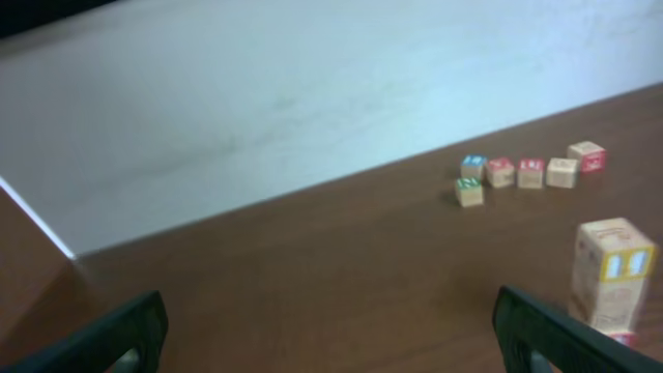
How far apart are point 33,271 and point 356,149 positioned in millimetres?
625

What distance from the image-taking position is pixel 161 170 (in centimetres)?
61.1

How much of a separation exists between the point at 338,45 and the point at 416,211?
29.4 centimetres

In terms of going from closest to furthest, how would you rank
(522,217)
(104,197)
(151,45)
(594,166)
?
(522,217), (594,166), (151,45), (104,197)

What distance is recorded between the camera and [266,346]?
0.38m

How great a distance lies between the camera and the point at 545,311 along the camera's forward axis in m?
0.07

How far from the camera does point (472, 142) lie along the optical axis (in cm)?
63.5

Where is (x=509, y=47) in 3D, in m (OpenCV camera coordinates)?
(0.303, -0.241, 0.573)

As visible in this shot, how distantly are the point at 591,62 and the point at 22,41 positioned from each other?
0.93m

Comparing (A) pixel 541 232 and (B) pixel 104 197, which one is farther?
(B) pixel 104 197

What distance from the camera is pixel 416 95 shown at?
1.960 ft

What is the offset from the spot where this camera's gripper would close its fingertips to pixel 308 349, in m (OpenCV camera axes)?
(-0.025, 0.140, 0.263)

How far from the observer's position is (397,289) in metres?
0.39

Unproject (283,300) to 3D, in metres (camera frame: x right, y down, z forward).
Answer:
(-0.063, 0.145, 0.428)

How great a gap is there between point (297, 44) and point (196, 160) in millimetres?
273

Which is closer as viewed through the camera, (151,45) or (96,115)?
(151,45)

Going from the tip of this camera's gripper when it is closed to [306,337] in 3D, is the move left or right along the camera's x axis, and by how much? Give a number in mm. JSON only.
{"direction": "left", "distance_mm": 28}

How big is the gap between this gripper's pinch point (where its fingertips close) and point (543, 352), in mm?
53

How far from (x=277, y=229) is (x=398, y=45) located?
0.37 metres

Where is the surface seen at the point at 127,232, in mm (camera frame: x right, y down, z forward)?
(-409, 90, 667)

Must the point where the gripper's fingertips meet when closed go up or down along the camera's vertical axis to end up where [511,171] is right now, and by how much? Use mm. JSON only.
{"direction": "up", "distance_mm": 57}

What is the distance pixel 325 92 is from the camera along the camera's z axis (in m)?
0.58

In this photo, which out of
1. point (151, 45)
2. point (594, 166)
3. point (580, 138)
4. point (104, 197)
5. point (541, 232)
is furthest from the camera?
point (104, 197)

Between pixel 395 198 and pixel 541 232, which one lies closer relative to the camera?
pixel 541 232

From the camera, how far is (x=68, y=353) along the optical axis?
62 millimetres

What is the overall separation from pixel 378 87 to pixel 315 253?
303mm

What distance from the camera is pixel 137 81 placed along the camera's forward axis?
53.6 centimetres
